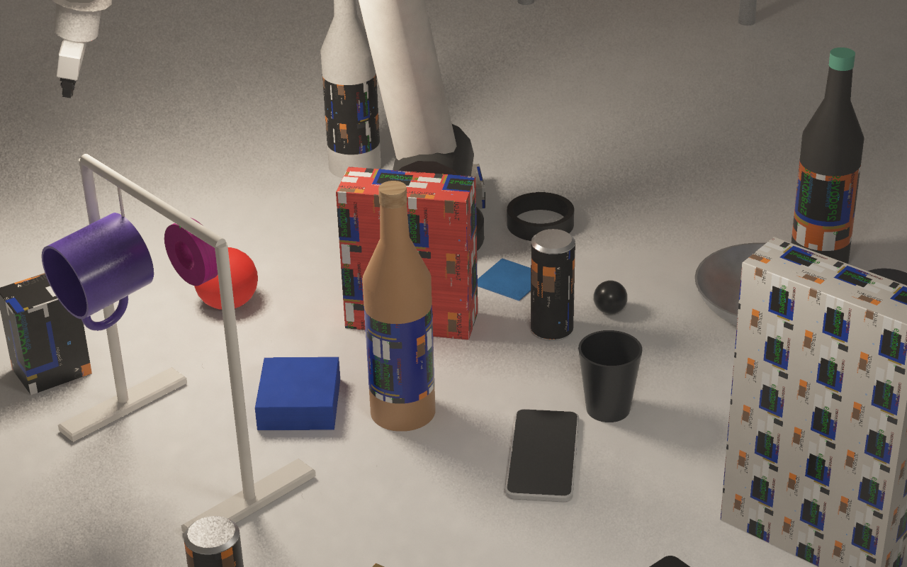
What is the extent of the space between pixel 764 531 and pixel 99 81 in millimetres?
1423

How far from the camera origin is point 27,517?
6.075ft

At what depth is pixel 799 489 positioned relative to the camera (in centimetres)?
172.9

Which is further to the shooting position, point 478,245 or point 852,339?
point 478,245

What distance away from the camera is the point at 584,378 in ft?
6.397

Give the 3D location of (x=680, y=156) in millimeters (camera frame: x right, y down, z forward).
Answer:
(330, -184, 2485)

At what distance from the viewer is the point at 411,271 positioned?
6.106 ft

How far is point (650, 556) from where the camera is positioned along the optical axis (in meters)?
1.780

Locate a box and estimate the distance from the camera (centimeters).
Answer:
(297, 393), 197.1 centimeters

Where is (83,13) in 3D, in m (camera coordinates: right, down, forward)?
(-0.464, -0.339, 2.141)

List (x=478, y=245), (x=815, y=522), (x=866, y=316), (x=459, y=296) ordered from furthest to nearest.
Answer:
(x=478, y=245)
(x=459, y=296)
(x=815, y=522)
(x=866, y=316)

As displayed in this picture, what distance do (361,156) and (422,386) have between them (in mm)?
585

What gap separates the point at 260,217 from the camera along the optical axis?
2.367 m

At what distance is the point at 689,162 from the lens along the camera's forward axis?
247.1 cm

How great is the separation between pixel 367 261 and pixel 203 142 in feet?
1.900

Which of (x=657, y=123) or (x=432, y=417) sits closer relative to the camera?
(x=432, y=417)

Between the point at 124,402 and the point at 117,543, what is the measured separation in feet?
0.764

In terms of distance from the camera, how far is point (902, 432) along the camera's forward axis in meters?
1.612
